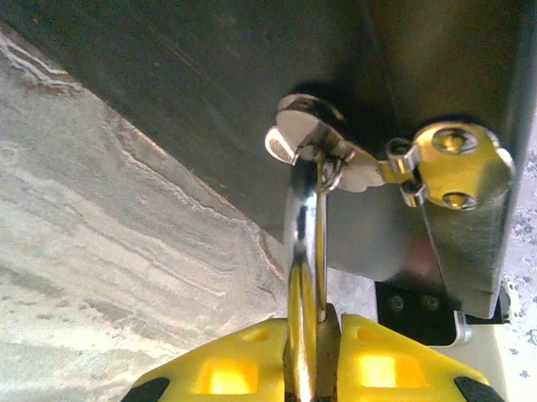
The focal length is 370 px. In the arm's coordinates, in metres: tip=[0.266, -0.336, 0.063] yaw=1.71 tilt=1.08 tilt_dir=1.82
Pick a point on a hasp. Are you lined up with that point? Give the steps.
Hasp: pixel (345, 160)
Spot straight below the gripper: (178, 290)
Error right in the image ≈ -0.004 m
Error up in the image ≈ 0.049 m
Image right, in the arm's axes = (cos(yaw), sin(yaw)) = (cos(1.71), sin(1.71)) = (-0.139, 0.990)
Image up, in the arm's axes = (-sin(yaw), cos(yaw)) = (-0.990, -0.139)
Move = error right * image right + error up * image up = -0.004 * (-0.139, 0.990) + 0.049 * (-0.990, -0.139) = (-0.048, -0.011) m
New position = tip + move = (0.266, -0.336) + (-0.048, -0.011) = (0.218, -0.347) m
Distance to move = sqrt((-0.048)^2 + (-0.011)^2) = 0.049 m
Lined up (within 0.02 m)? 0.049 >= 0.02, so no
